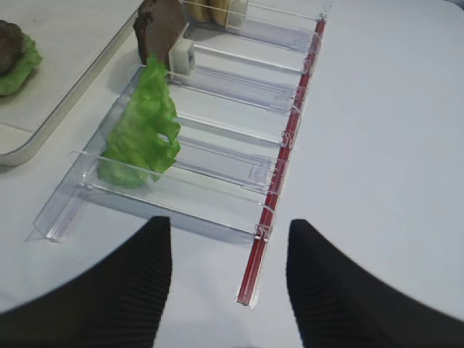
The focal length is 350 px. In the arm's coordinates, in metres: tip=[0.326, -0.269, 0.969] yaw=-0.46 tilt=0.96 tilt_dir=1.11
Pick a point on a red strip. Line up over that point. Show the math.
Red strip: at (251, 272)
Spot straight below the gripper: (231, 323)
Error right in the image ≈ 0.017 m
Error up in the image ≈ 0.038 m
Image right, in the arm's axes = (cos(yaw), sin(yaw)) = (cos(-0.46), sin(-0.46)) = (0.896, -0.444)
Image up, in the arm's axes = (-sin(yaw), cos(yaw)) = (0.444, 0.896)
Move = error right × image right + error up × image up = 0.017 × (0.896, -0.444) + 0.038 × (0.444, 0.896) = (0.032, 0.027) m
New position = tip + move = (0.326, -0.269) + (0.032, 0.027) = (0.358, -0.242) m
Length of the move = √(0.032² + 0.027²) = 0.042 m
Lined up before moving (within 0.02 m)? 0.042 ≥ 0.02, so no
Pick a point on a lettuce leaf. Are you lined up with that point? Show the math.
Lettuce leaf: at (11, 81)
Spot straight below the gripper: (231, 323)
Error right in the image ≈ -0.224 m
Error up in the image ≈ 0.223 m
Image right, in the arm's axes = (cos(yaw), sin(yaw)) = (cos(-0.46), sin(-0.46)) = (0.896, -0.444)
Image up, in the arm's axes = (-sin(yaw), cos(yaw)) = (0.444, 0.896)
Move = error right × image right + error up × image up = -0.224 × (0.896, -0.444) + 0.223 × (0.444, 0.896) = (-0.102, 0.299) m
New position = tip + move = (0.326, -0.269) + (-0.102, 0.299) = (0.224, 0.030) m
Length of the move = √((-0.102)² + 0.299²) = 0.316 m
Lined up (within 0.02 m)? 0.316 ≥ 0.02, so no
